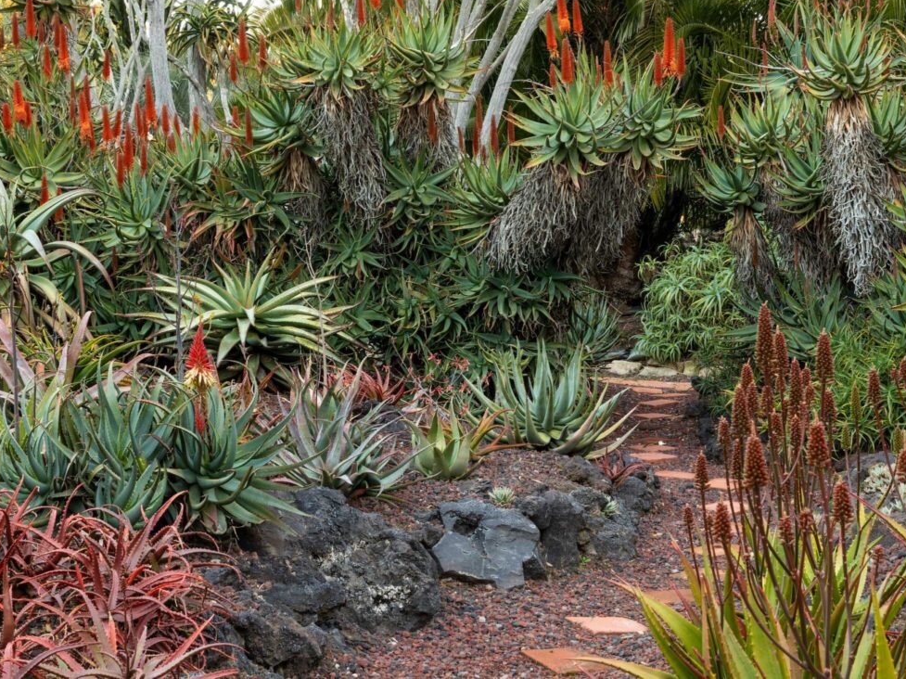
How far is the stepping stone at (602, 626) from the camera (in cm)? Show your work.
Edges: (566, 618), (648, 631)
Physical size ~ 37.6 cm
Size in the image = sqrt((648 - 566)**2 + (631 - 618)**2) = 83 px
Focal length ~ 1060 px
Depth = focal length * physical size / size in the image = 1060 * 37.6 / 83 = 480.2 cm
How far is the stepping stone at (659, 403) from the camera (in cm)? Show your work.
Edges: (638, 405), (678, 401)
Physical size ~ 40.3 cm
Size in the image = sqrt((678 - 638)**2 + (405 - 401)**2) = 40 px
Depth = focal length * physical size / size in the image = 1060 * 40.3 / 40 = 1068.0 cm
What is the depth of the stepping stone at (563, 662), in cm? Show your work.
Edges: (522, 652), (604, 668)
Physical size ~ 34.5 cm
Size in the image = sqrt((604 - 522)**2 + (668 - 652)**2) = 84 px
Depth = focal length * physical size / size in the image = 1060 * 34.5 / 84 = 435.4 cm
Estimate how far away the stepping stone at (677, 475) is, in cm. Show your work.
Edges: (654, 473), (694, 476)
Physical size ~ 28.5 cm
Size in the image = sqrt((694 - 654)**2 + (476 - 473)**2) = 40 px
Depth = focal length * physical size / size in the image = 1060 * 28.5 / 40 = 755.2 cm
